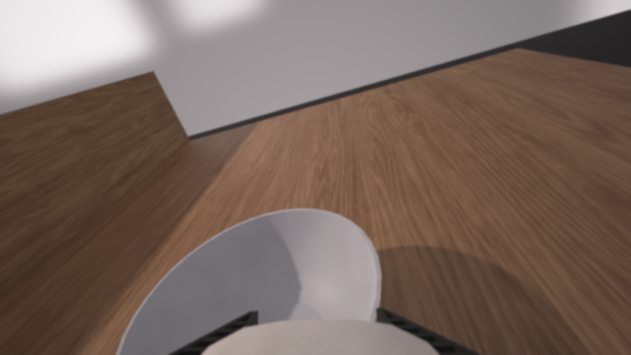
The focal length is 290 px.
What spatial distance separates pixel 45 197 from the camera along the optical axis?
575mm

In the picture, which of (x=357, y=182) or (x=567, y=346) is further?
(x=357, y=182)

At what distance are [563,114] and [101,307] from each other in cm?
70.8

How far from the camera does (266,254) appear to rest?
0.31 m

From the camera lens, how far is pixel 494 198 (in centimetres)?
33.0

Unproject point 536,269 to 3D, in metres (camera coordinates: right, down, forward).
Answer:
(0.184, 0.077, 0.242)

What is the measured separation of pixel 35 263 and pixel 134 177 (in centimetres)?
30.5

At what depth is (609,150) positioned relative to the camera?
34.4cm

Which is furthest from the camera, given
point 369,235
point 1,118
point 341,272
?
point 1,118

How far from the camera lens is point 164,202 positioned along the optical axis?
618 mm

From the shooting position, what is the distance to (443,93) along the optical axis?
2.289 ft

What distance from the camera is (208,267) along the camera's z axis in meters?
0.29

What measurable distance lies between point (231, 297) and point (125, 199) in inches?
22.45

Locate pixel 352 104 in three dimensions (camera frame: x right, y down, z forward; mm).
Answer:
(108, -215, 852)

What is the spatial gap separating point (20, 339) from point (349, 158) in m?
0.52

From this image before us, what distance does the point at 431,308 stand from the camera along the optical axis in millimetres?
240

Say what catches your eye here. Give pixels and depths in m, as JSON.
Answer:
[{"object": "bowl", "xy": [262, 278], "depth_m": 0.301}]

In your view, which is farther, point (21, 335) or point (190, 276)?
point (21, 335)
